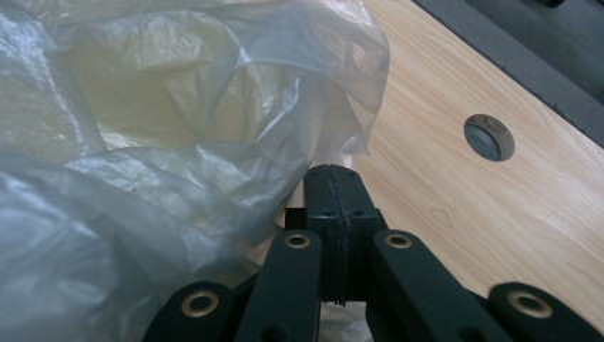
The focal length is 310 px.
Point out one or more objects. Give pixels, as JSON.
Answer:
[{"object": "plastic bag", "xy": [164, 143]}]

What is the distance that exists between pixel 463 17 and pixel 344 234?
154.9cm

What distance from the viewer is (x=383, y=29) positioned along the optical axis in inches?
12.40

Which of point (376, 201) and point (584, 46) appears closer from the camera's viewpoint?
point (376, 201)

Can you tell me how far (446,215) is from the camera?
0.24 m

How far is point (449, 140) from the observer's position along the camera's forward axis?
0.27m

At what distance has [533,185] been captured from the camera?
264mm

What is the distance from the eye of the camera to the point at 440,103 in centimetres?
28.6

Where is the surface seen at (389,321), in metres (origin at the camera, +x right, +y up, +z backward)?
(0.019, -0.032, -0.065)

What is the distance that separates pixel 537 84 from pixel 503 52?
18.6cm

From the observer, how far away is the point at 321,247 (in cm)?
7.0

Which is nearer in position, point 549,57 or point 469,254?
point 469,254

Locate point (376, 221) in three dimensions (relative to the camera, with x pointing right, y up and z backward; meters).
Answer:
(0.020, -0.013, -0.082)

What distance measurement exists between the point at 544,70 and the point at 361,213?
5.160 ft

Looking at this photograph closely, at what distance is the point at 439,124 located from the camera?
0.28 m

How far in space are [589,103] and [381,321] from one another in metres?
1.62

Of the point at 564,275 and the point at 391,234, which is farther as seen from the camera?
the point at 564,275

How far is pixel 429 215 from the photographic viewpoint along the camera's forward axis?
0.778ft
